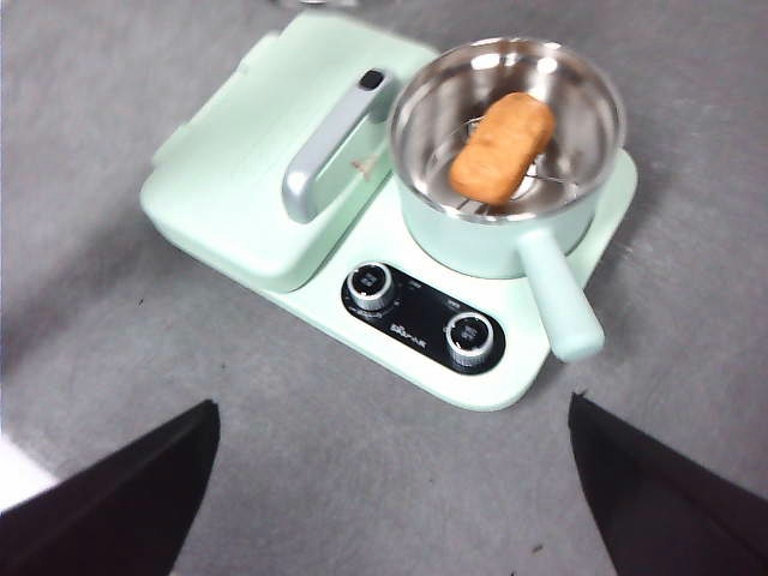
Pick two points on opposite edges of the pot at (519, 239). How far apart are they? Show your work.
Real size: about 13.0 cm
Edges: (399, 185), (595, 204)
Size in pixels = sqrt((595 - 399)^2 + (204 - 185)^2) = 197 px
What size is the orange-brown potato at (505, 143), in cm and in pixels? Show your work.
Real size: about 8.6 cm
Edges: (470, 198), (536, 98)
Size in pixels = sqrt((536 - 470)^2 + (198 - 98)^2) = 120 px
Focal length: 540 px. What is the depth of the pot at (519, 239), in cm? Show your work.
Distance from the camera = focal length * real size / size in pixels = 540 * 13.0 / 197 = 35.6 cm
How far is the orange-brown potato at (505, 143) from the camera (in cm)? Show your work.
Distance from the camera = focal length * real size / size in pixels = 540 * 8.6 / 120 = 38.7 cm
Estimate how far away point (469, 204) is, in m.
0.380
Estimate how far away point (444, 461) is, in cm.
41.4
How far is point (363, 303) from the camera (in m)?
0.405
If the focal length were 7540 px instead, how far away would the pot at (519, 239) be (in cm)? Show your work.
Distance from the camera = focal length * real size / size in pixels = 7540 * 13.0 / 197 = 497.6 cm
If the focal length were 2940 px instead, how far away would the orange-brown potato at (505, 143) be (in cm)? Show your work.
Distance from the camera = focal length * real size / size in pixels = 2940 * 8.6 / 120 = 210.7 cm
